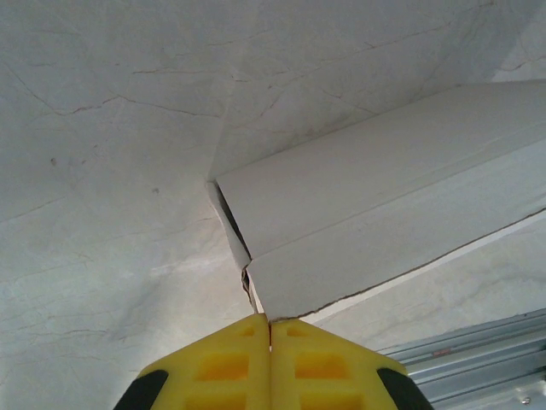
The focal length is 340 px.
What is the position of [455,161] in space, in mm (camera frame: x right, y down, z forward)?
(77, -18, 136)

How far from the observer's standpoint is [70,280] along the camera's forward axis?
8.65 inches

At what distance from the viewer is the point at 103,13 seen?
18.3 centimetres

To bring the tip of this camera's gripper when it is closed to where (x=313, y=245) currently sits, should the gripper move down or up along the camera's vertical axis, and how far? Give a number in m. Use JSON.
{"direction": "up", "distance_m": 0.022}

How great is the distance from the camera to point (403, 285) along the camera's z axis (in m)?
0.290

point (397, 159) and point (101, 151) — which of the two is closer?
point (397, 159)

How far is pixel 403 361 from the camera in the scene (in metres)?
0.318

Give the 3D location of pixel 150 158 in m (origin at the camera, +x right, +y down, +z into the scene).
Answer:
(-0.074, -0.030, 0.211)

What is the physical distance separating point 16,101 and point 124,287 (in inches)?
5.12

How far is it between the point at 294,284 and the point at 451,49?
23.0 centimetres

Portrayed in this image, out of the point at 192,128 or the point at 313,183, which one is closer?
the point at 313,183

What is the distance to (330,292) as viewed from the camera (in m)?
0.100

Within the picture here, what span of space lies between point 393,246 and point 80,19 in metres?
0.198

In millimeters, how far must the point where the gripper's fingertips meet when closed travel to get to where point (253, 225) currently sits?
56

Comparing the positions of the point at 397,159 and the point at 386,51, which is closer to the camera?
the point at 397,159

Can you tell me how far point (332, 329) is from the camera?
0.284 m

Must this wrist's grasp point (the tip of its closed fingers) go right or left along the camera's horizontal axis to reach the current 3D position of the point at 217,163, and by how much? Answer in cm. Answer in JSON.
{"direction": "left", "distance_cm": 3.4}

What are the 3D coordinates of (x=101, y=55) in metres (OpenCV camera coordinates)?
(-0.095, -0.085, 0.189)

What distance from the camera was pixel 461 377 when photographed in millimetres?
344

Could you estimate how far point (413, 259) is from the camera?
0.106 m

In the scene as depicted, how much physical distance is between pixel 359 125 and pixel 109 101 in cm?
15.9

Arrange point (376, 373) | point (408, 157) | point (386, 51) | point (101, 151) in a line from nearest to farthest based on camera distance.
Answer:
1. point (376, 373)
2. point (408, 157)
3. point (101, 151)
4. point (386, 51)

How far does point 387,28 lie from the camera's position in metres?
0.224

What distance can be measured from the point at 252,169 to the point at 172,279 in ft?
0.321

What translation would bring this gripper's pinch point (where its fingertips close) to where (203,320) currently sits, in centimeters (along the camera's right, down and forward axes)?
(-5.0, 5.1, 15.9)

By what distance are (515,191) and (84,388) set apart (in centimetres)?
29.2

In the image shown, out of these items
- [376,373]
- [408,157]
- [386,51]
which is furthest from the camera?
[386,51]
